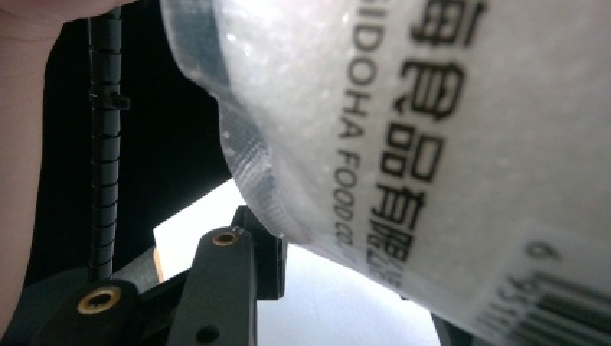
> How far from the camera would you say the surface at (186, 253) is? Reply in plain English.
13.1 inches from the camera.
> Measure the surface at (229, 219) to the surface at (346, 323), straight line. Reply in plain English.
Straight line: 6.8 inches.
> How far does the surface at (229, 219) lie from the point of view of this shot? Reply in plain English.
Depth: 13.5 inches.
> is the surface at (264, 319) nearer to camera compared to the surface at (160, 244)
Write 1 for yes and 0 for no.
1
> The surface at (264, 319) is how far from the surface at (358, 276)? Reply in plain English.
I'd say 3.2 inches.
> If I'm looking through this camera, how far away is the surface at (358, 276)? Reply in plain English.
It's about 9.7 inches away.
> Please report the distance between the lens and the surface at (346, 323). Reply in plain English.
8.7 inches or so.
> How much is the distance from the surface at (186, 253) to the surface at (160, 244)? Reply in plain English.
Around 1.9 inches.
